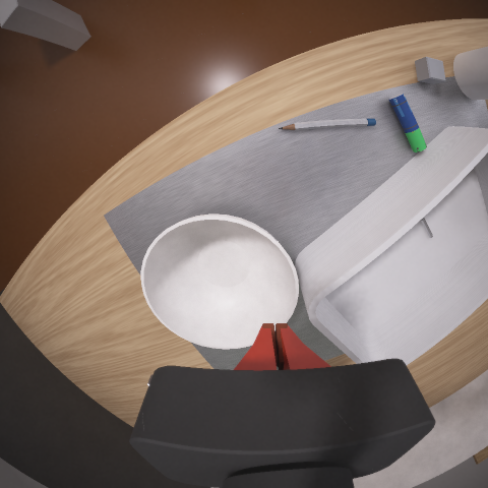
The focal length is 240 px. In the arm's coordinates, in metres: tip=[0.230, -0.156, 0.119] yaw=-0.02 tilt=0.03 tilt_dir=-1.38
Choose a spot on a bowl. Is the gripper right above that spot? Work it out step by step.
Bowl: at (219, 281)
Going straight down, the gripper lands at: (265, 239)
Offset right in the image: about -0.054 m
Offset up in the image: about -0.064 m
Image right, in the arm's axes = (cos(yaw), sin(yaw)) = (cos(-0.02), sin(-0.02)) = (1.000, -0.020)
Image up, in the arm's axes = (-sin(yaw), cos(yaw)) = (0.020, 1.000)
Move = offset right * image right + offset up * image up = -0.054 * (1.000, -0.020) + (-0.064) * (0.020, 1.000) = (-0.055, -0.063) m
Target = tip + move = (0.230, -0.156) + (-0.055, -0.063) = (0.175, -0.219) m
Length of the move = sqrt((-0.055)^2 + (-0.063)^2) = 0.084 m
Lined up (within 0.02 m)? 0.084 >= 0.02, so no
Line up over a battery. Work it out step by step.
Battery: at (408, 122)
Going straight down, the gripper lands at: (265, 239)
Offset right in the image: about 0.148 m
Offset up in the image: about 0.128 m
Image right, in the arm's axes = (cos(yaw), sin(yaw)) = (cos(-0.02), sin(-0.02)) = (1.000, -0.020)
Image up, in the arm's axes = (-sin(yaw), cos(yaw)) = (0.020, 1.000)
Move = offset right * image right + offset up * image up = 0.148 * (1.000, -0.020) + 0.128 * (0.020, 1.000) = (0.151, 0.125) m
Target = tip + move = (0.230, -0.156) + (0.151, 0.125) = (0.381, -0.031) m
Length of the move = sqrt(0.151^2 + 0.125^2) = 0.196 m
Lined up before the move (within 0.02 m)? 0.196 >= 0.02, so no
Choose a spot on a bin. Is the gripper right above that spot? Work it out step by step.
Bin: at (419, 264)
Going straight down, the gripper lands at: (265, 239)
Offset right in the image: about 0.214 m
Offset up in the image: about -0.048 m
Image right, in the arm's axes = (cos(yaw), sin(yaw)) = (cos(-0.02), sin(-0.02)) = (1.000, -0.020)
Image up, in the arm's axes = (-sin(yaw), cos(yaw)) = (0.020, 1.000)
Move = offset right * image right + offset up * image up = 0.214 * (1.000, -0.020) + (-0.048) * (0.020, 1.000) = (0.213, -0.052) m
Target = tip + move = (0.230, -0.156) + (0.213, -0.052) = (0.443, -0.208) m
Length of the move = sqrt(0.213^2 + (-0.052)^2) = 0.219 m
Lined up (within 0.02 m)? 0.219 >= 0.02, so no
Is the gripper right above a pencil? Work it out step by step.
Pencil: at (329, 124)
Going straight down, the gripper lands at: (265, 239)
Offset right in the image: about 0.063 m
Offset up in the image: about 0.114 m
Image right, in the arm's axes = (cos(yaw), sin(yaw)) = (cos(-0.02), sin(-0.02)) = (1.000, -0.020)
Image up, in the arm's axes = (-sin(yaw), cos(yaw)) = (0.020, 1.000)
Move = offset right * image right + offset up * image up = 0.063 * (1.000, -0.020) + 0.114 * (0.020, 1.000) = (0.065, 0.113) m
Target = tip + move = (0.230, -0.156) + (0.065, 0.113) = (0.295, -0.043) m
Length of the move = sqrt(0.065^2 + 0.113^2) = 0.130 m
Lined up (within 0.02 m)? 0.130 >= 0.02, so no
